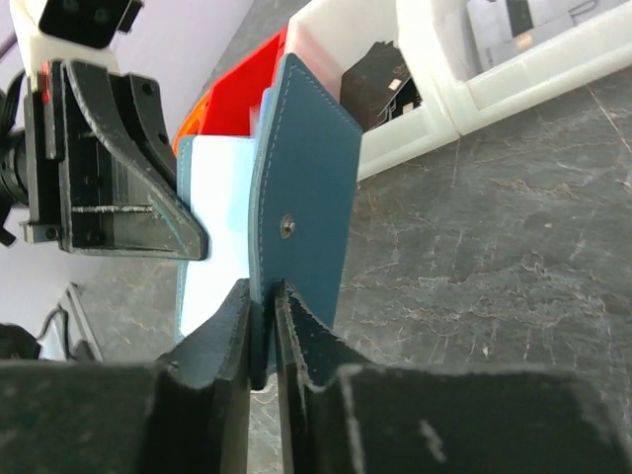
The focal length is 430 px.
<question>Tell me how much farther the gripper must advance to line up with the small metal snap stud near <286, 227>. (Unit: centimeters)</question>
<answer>0.8 cm from the fingertips.</answer>
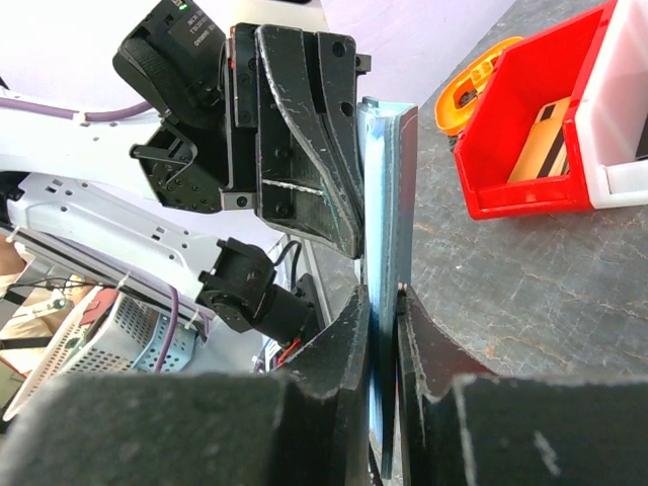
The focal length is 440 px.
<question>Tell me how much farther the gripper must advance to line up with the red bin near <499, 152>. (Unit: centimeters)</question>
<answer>25.9 cm from the fingertips.</answer>
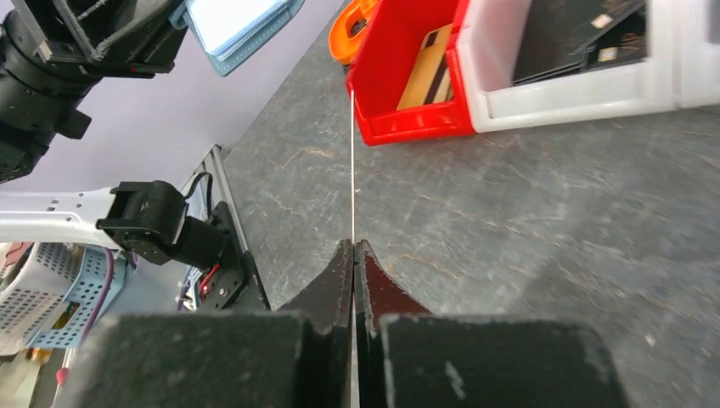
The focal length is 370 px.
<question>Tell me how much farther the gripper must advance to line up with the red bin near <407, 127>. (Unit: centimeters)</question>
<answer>17.9 cm from the fingertips.</answer>
